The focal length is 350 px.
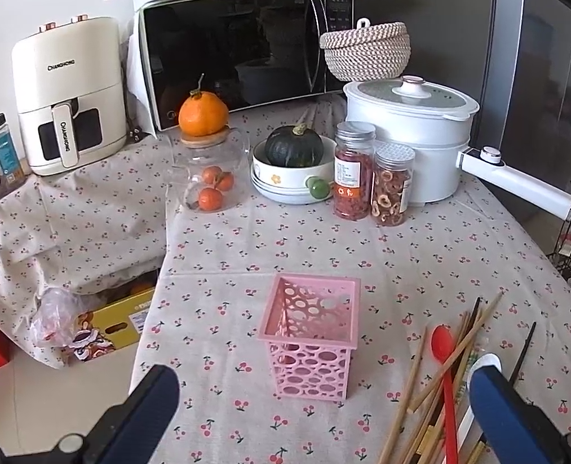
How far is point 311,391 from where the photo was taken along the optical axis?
300mm

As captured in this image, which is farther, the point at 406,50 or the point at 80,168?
the point at 80,168

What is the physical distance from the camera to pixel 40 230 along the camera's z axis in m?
0.556

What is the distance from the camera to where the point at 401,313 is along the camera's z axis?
0.386m

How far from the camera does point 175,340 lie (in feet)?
1.233

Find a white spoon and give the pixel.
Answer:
(468,412)

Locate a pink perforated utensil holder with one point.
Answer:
(311, 339)

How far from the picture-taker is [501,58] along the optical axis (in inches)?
21.96

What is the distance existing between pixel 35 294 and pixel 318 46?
80.7 cm

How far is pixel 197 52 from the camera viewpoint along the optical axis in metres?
0.561

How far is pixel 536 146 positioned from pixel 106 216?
108.7cm

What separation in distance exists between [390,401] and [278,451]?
0.387ft

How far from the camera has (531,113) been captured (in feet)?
2.160

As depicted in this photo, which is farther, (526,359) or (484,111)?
(484,111)

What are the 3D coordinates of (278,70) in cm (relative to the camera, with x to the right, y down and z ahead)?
(-2.1, -33.7, 67.0)

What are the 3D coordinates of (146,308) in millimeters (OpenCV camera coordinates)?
(-309, 161, 710)

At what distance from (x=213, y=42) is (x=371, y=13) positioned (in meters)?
0.509

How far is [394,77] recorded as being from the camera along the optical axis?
61.5 centimetres

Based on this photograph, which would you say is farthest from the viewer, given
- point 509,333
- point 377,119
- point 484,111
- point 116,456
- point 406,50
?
point 484,111
